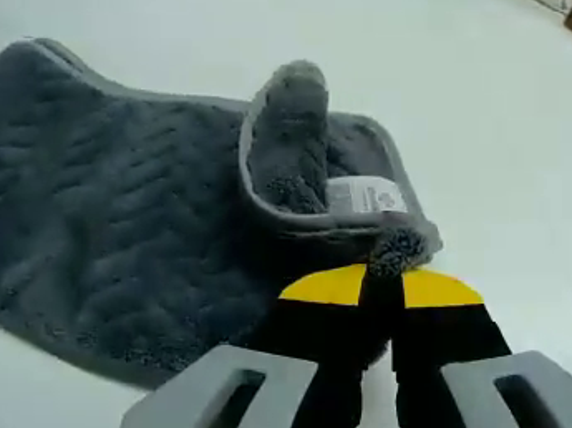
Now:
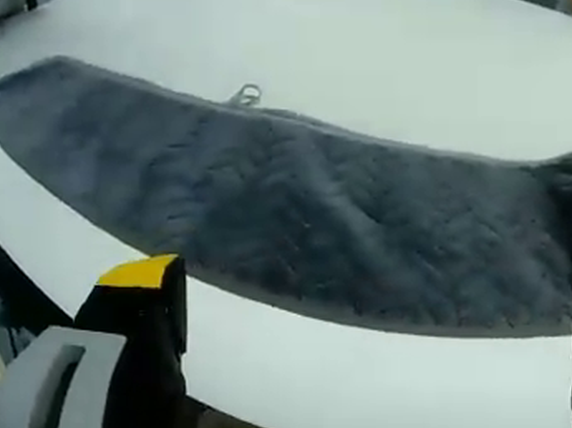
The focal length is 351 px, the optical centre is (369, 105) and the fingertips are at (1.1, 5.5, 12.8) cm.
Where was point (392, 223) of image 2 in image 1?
[66, 180]
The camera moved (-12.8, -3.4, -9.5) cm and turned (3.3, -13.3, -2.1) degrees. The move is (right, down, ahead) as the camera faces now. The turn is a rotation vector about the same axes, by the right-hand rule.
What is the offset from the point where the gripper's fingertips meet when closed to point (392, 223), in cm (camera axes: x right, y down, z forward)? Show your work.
Match in image 1: (66, 180)
Lens distortion: too large to triangulate
Depth by eye ≈ 24.4 cm
Right of the camera ≈ 1.7 cm
Down from the camera ≈ 8.5 cm
From the fingertips = (right, down, depth) − fingertips = (1.7, 8.5, 24.4) − (1.1, 5.5, 12.8) = (0.6, 3.0, 11.6) cm
Is that point where the fingertips would close? no
